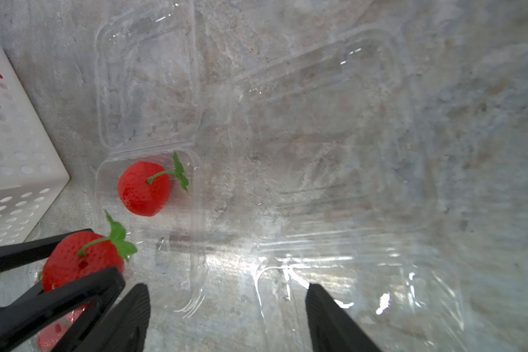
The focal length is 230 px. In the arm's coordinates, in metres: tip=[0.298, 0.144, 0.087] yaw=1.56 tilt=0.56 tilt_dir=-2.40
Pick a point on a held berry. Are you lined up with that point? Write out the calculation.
Held berry: pixel (76, 261)
Going straight down, the gripper lands at: (274, 234)
Error right in the image ~ -0.090 m
Error up in the image ~ 0.000 m
Image right, in the arm's axes = (cos(yaw), sin(yaw)) = (cos(1.56), sin(1.56)) = (0.011, 1.000)
Image up, in the arm's axes = (-sin(yaw), cos(yaw)) = (-1.000, 0.011)
Move = error right * image right + error up * image up = -0.090 * (0.011, 1.000) + 0.000 * (-1.000, 0.011) = (-0.001, -0.090) m
Goal = tip + move = (0.298, 0.144) + (-0.001, -0.090) = (0.297, 0.054) m
Length of the move = sqrt((-0.001)**2 + (-0.090)**2) = 0.090 m
Lined up (within 0.02 m)? 0.090 >= 0.02, so no
